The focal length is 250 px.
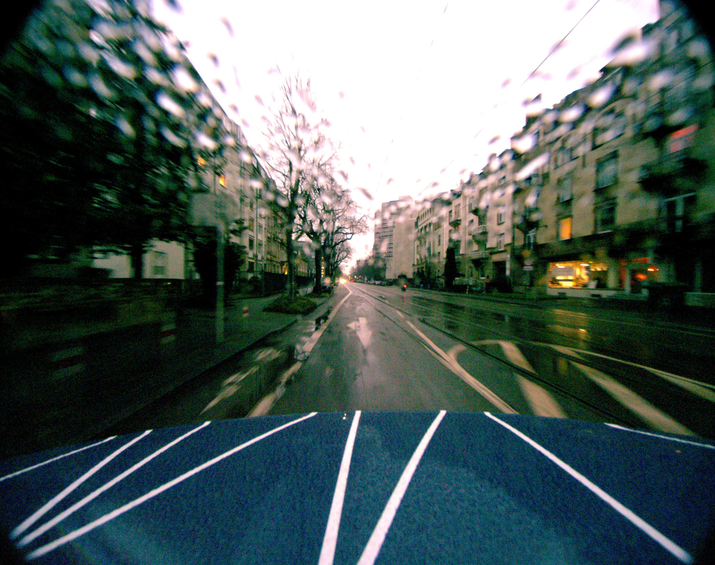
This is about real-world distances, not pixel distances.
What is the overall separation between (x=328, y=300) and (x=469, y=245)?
1127 inches

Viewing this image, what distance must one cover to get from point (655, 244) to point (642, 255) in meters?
1.08

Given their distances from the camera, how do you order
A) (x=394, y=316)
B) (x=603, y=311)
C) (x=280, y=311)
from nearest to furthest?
(x=394, y=316)
(x=280, y=311)
(x=603, y=311)

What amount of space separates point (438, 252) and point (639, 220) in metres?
35.6

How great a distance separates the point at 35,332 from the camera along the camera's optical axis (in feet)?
16.2

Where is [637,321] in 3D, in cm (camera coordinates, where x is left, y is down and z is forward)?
(-1262, 165, 1135)

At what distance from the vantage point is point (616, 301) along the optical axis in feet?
57.3

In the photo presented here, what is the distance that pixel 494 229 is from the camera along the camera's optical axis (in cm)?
3289

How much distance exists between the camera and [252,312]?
12.0 metres

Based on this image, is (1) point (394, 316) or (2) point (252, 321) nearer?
(2) point (252, 321)

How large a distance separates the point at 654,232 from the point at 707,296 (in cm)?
430

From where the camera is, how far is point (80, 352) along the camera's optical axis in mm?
5290

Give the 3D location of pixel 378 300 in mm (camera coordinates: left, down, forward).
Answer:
(-1523, 1159, 19467)

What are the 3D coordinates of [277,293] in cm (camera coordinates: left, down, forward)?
(766, 72, 2346)

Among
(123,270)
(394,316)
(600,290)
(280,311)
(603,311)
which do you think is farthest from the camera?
(123,270)

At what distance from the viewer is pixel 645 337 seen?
7.63 m

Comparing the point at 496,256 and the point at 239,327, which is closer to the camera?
the point at 239,327

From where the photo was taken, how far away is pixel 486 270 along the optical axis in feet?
112

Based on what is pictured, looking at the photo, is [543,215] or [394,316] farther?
[543,215]

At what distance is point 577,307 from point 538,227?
1291 centimetres

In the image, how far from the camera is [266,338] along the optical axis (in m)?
7.20

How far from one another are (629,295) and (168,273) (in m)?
34.9

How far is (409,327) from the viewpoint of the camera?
8619mm
